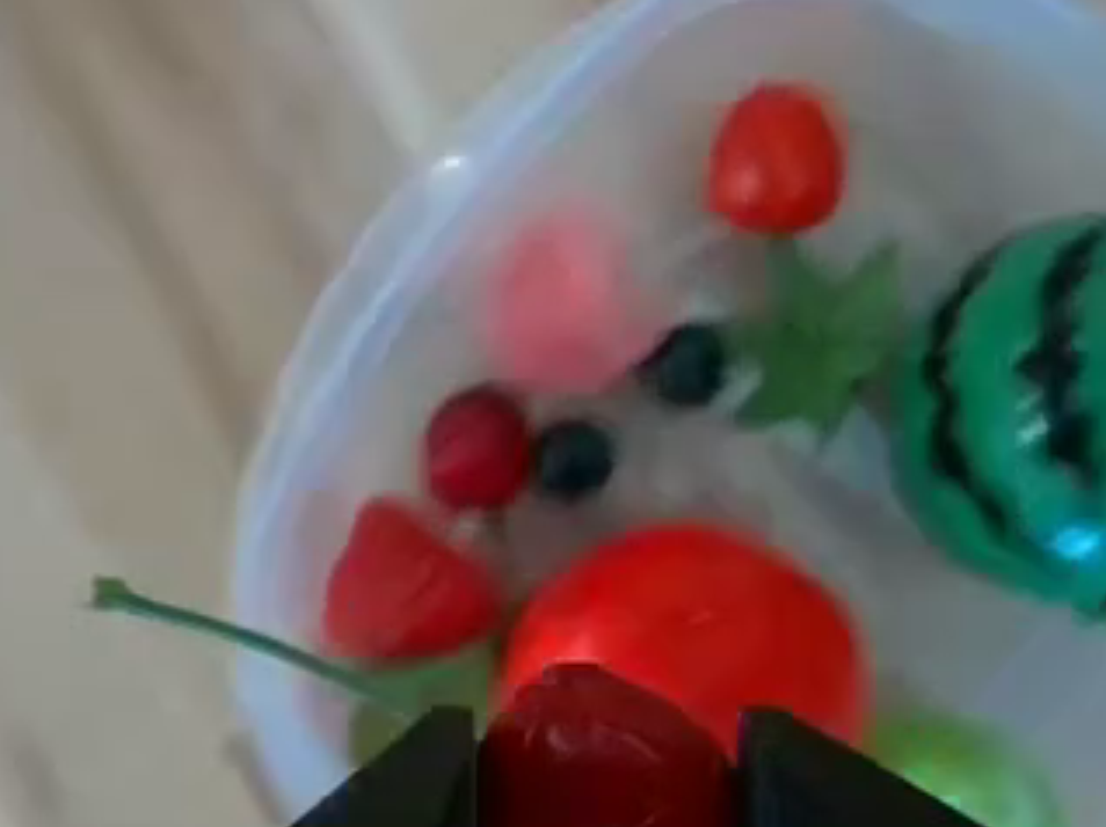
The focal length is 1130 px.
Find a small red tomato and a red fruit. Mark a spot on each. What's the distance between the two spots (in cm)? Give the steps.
Small red tomato: at (780, 158), depth ≈ 19.0 cm
Red fruit: at (603, 773), depth ≈ 10.0 cm
Difference across the image ≈ 9.5 cm
Depth difference = 19.0 − 10.0 = 9.0 cm
Distance = √(difference across the image² + depth difference²) = √(9.5² + 9.0²) = 13.1 cm
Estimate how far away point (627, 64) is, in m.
0.211
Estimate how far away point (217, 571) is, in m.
0.218
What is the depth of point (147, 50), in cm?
20.7
